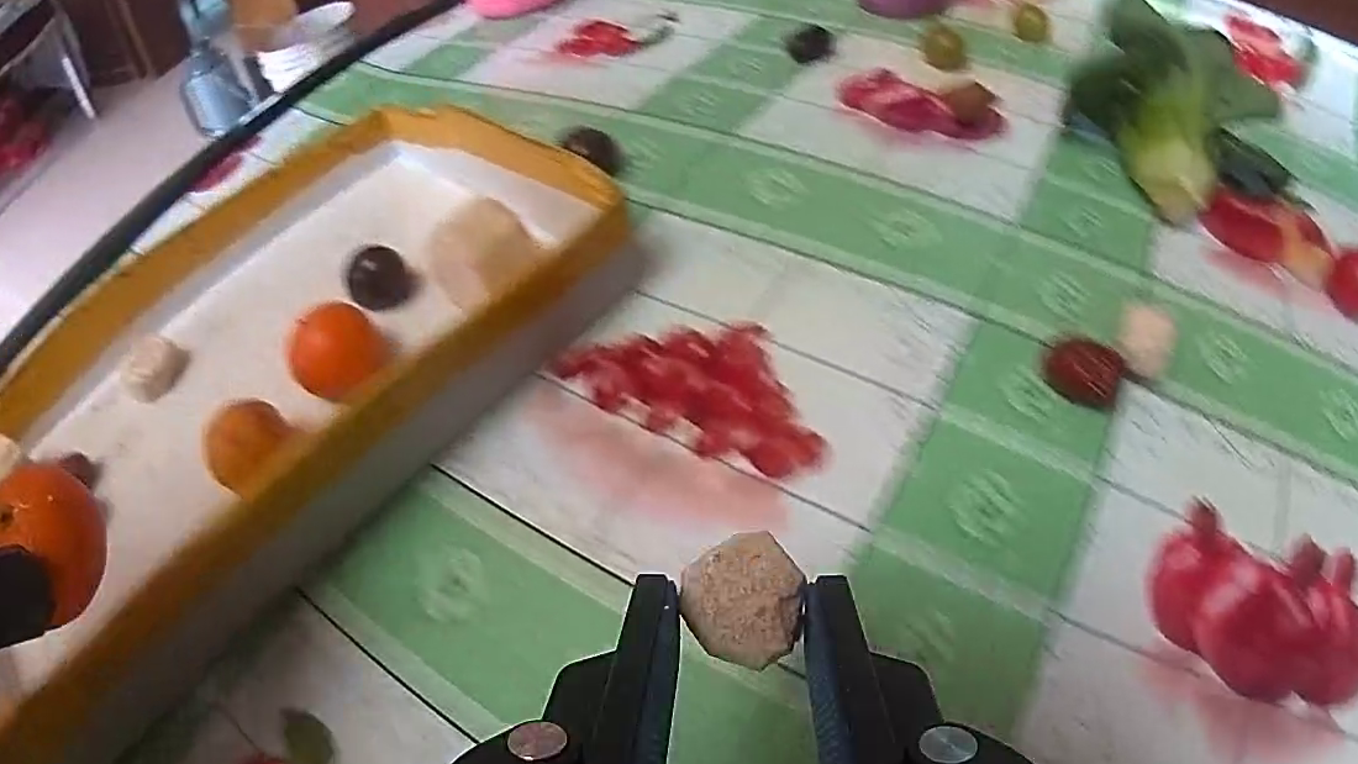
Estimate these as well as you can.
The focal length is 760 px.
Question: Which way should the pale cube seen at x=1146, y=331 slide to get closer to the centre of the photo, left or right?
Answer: left

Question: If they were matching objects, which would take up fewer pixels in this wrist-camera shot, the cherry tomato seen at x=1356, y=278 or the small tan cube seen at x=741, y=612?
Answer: the cherry tomato

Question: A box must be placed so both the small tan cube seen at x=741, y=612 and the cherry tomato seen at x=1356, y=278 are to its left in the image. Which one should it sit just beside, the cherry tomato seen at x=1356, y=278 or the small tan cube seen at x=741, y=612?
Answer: the cherry tomato

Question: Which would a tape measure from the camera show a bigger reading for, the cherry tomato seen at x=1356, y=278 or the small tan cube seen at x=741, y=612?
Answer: the cherry tomato

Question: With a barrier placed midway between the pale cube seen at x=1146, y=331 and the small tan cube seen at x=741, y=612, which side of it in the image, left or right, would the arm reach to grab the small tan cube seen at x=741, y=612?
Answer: left

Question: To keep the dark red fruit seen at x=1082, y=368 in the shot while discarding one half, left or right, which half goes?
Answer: left

